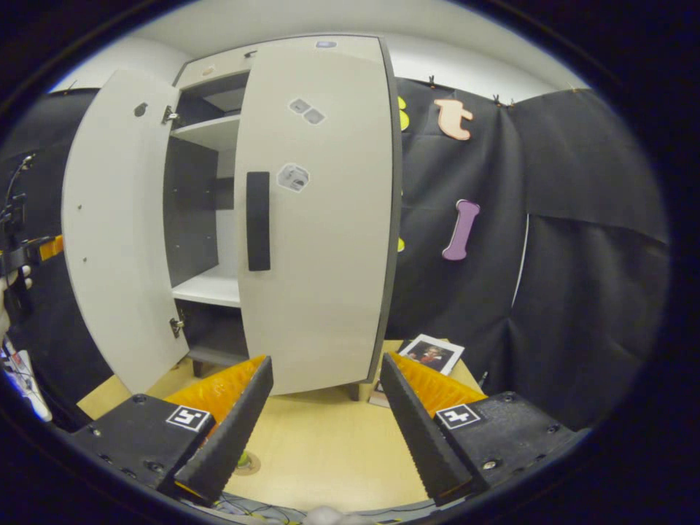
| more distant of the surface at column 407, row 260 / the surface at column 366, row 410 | The surface at column 407, row 260 |
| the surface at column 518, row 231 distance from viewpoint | 32.9 inches |
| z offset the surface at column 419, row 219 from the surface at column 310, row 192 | 22.9 inches |
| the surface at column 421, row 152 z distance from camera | 33.3 inches |
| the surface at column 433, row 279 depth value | 37.5 inches |
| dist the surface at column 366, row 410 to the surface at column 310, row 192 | 22.9 inches |
